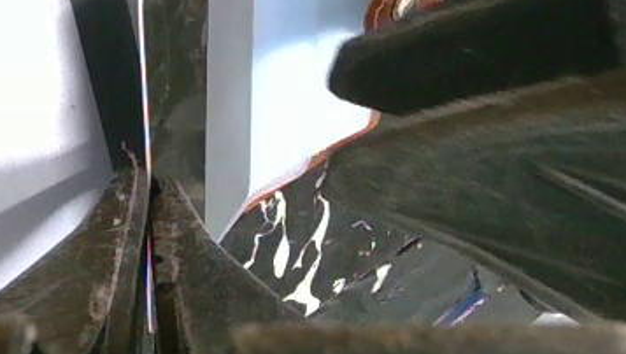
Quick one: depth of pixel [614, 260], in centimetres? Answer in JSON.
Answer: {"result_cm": 14.6}
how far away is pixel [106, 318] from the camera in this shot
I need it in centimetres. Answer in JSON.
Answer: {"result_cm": 7.8}
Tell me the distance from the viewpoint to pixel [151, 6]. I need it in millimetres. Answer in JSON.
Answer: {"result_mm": 144}
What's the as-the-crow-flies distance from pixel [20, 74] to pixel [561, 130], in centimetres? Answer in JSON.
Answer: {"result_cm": 9.1}
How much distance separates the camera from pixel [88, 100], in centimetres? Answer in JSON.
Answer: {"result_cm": 14.5}
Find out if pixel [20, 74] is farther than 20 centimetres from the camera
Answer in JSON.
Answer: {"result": false}
